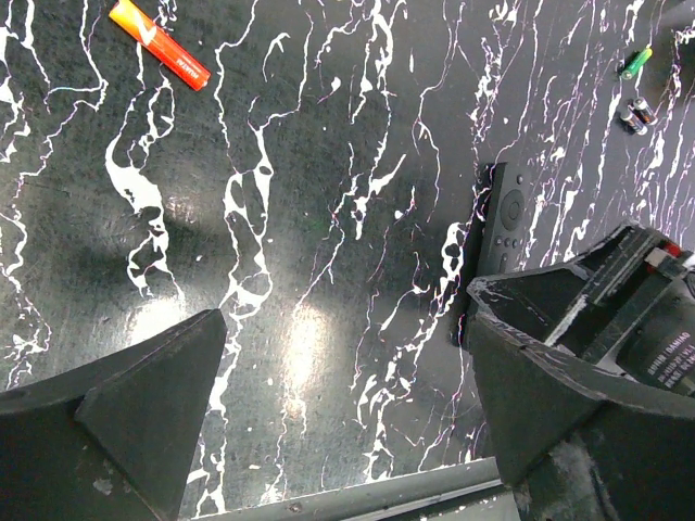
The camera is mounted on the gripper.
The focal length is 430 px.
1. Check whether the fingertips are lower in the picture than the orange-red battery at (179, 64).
yes
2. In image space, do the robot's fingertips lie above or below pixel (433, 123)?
below
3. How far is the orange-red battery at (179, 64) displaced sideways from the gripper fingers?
left: 7.4 centimeters
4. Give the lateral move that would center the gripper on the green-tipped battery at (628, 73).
right: 27.2 centimeters
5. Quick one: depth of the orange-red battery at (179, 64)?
18.7 centimeters
